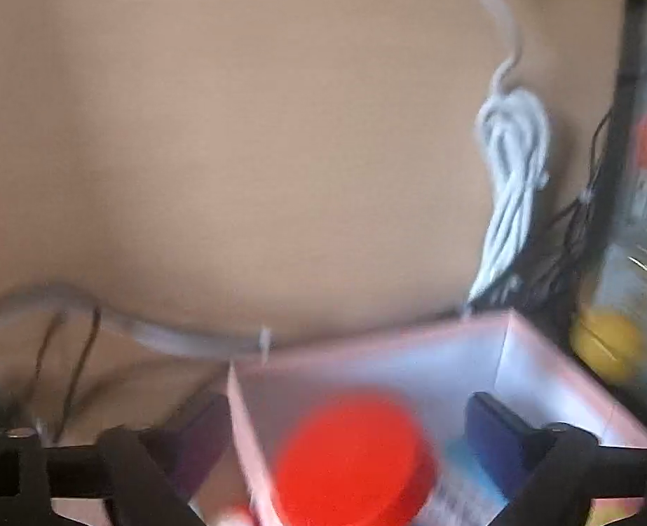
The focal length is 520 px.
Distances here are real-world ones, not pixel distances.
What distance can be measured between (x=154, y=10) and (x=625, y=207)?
319 mm

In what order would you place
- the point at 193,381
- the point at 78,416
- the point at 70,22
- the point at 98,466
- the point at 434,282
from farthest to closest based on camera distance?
the point at 434,282 > the point at 193,381 > the point at 78,416 > the point at 70,22 > the point at 98,466

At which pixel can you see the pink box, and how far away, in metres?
(555,365), 0.304 metres

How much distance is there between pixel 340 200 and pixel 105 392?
0.711ft

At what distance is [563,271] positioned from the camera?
38.1cm

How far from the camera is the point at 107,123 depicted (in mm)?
284

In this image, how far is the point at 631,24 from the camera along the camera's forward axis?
26.5 cm

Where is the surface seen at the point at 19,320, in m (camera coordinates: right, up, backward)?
(-0.206, -0.037, -0.312)

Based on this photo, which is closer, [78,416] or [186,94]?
[186,94]

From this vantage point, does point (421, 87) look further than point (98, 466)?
Yes

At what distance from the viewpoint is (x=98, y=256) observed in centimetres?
31.4

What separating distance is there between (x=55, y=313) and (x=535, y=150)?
349mm

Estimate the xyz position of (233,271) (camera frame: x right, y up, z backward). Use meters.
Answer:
(-0.061, -0.006, -0.349)

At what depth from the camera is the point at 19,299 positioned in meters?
0.277

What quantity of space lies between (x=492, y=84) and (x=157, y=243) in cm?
24.8

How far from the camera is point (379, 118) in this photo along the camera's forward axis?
0.336 meters

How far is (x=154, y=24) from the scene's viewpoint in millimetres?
269

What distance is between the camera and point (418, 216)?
37.6 centimetres
